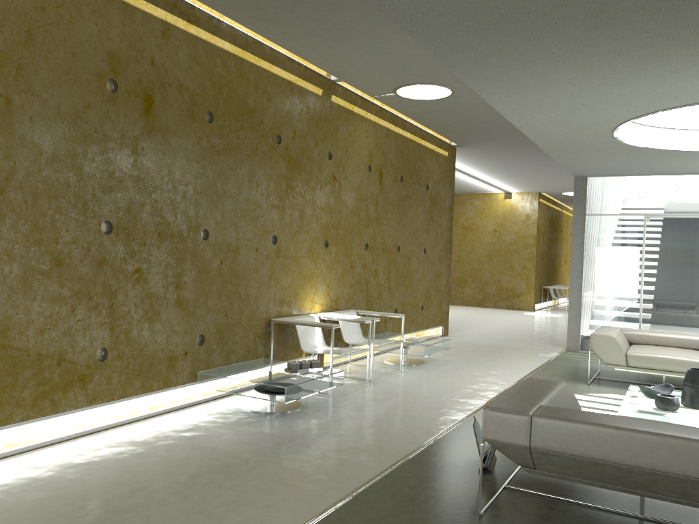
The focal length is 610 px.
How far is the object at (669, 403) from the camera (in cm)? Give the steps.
Opposite edges: (654, 402), (680, 402)
Physical size: about 20.5 cm
Apparent size = 680 - 654 = 26 px
Distance = focal length * physical size / apparent size = 610 * 20.5 / 26 = 481.0 cm
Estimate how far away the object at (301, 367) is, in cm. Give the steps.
Opposite edges: (285, 369), (320, 365)
Physical size: about 30.6 cm
Apparent size = sqrt((320 - 285)^2 + (369 - 365)^2) = 35 px
Distance = focal length * physical size / apparent size = 610 * 30.6 / 35 = 533.3 cm
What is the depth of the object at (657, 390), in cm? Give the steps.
Opposite edges: (640, 389), (674, 387)
Physical size: about 29.0 cm
Apparent size = sqrt((674 - 640)^2 + (389 - 387)^2) = 34 px
Distance = focal length * physical size / apparent size = 610 * 29.0 / 34 = 520.3 cm
